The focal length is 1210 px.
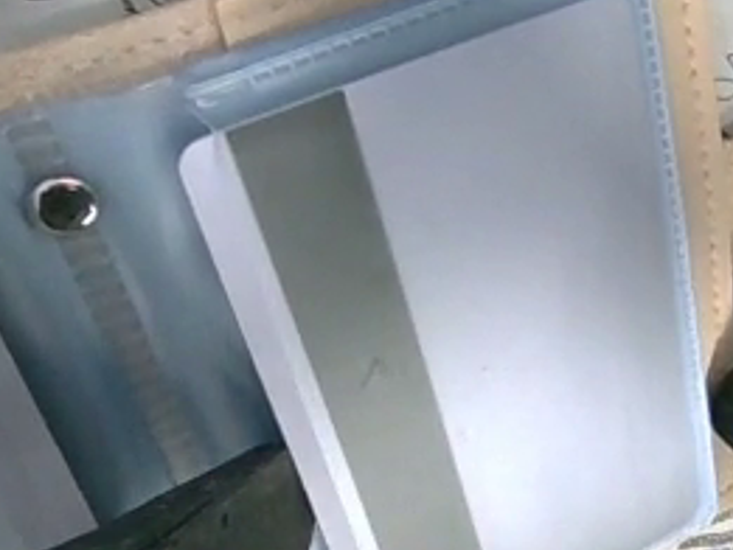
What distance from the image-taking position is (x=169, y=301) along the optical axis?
14.1 cm

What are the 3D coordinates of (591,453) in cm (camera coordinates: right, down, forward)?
(3.1, 2.5, 16.4)

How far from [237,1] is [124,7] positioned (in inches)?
0.43

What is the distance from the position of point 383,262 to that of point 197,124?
25 mm

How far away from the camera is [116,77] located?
0.437ft

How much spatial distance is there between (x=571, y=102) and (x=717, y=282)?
41 millimetres

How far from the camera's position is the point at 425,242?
14.3cm

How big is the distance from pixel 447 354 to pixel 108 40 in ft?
0.168

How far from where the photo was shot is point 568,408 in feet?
0.524

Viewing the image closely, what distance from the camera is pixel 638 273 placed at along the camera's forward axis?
0.510 ft

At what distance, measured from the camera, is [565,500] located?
166 mm

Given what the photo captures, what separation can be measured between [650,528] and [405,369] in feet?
0.175

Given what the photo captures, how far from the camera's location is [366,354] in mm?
145

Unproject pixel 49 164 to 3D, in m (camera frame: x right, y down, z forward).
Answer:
(-0.030, -0.011, 0.133)

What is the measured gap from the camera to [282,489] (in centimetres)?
14.3

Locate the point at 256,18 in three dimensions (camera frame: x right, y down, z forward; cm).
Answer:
(-1.1, -2.7, 13.4)

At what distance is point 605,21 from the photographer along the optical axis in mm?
140
